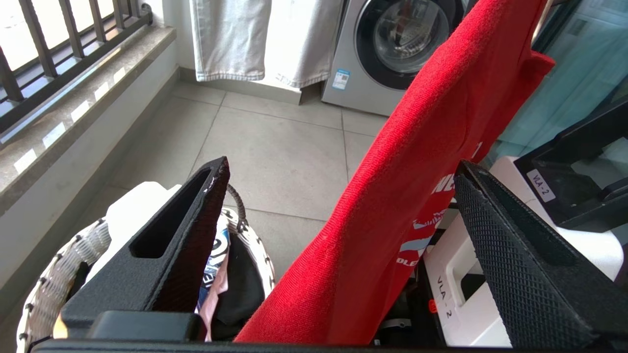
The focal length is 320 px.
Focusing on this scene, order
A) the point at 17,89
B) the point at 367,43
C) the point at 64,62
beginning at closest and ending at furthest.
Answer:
the point at 17,89, the point at 64,62, the point at 367,43

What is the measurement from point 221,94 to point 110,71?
554 mm

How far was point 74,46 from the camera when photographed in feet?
2.92

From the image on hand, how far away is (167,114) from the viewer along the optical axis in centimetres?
132.7

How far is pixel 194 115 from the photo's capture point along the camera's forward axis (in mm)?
1361

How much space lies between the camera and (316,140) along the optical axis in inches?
56.17

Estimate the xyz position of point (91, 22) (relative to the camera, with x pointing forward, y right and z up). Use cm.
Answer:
(98.6, -69.7, 49.1)

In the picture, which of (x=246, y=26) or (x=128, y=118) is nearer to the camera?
(x=246, y=26)

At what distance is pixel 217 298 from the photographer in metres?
0.52

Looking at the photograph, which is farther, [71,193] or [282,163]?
[282,163]

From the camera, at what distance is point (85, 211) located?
0.93m

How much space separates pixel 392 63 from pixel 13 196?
1413 mm

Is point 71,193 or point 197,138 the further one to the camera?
point 197,138

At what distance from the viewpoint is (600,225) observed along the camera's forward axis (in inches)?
10.80

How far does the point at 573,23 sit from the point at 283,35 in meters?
1.32

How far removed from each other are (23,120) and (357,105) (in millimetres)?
1287

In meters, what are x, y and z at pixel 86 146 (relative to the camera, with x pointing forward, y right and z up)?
(0.883, -0.641, 0.093)

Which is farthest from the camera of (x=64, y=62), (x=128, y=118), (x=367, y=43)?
(x=367, y=43)

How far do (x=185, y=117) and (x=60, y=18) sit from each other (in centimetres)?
53.5

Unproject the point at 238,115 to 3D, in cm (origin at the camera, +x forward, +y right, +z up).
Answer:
(143.4, -34.6, 29.1)

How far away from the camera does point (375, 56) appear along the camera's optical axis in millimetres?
1437

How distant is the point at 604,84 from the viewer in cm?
130.8

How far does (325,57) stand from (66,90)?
727 millimetres
